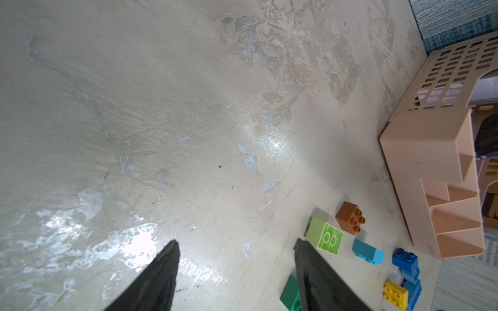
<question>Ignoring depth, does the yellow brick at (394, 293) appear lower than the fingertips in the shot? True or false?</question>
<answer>true</answer>
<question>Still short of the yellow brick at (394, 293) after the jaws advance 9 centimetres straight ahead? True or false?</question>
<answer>true</answer>
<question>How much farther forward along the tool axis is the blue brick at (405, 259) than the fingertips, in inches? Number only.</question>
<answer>6.1</answer>
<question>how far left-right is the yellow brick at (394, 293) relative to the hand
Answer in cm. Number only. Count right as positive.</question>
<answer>30.1</answer>
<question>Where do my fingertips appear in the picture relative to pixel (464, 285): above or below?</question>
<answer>above</answer>
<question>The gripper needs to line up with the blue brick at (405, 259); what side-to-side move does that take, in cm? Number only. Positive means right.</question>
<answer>33.0</answer>
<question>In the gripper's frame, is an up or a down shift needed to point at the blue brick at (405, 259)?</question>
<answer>down</answer>
